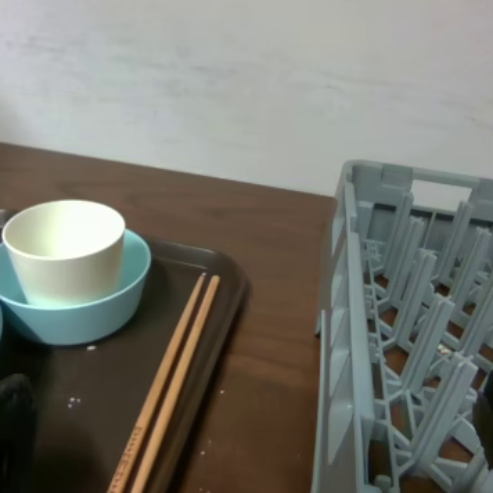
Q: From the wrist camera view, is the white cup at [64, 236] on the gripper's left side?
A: yes
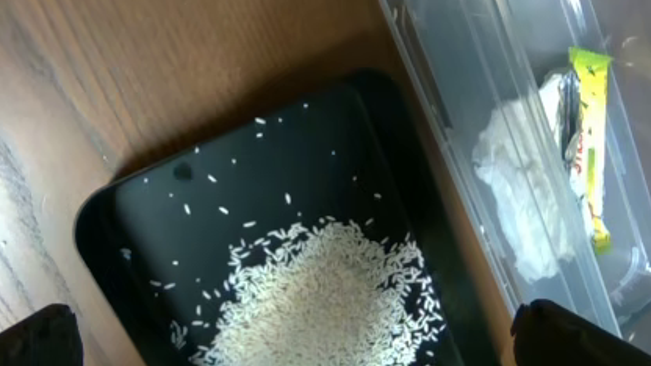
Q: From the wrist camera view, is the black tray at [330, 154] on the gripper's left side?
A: no
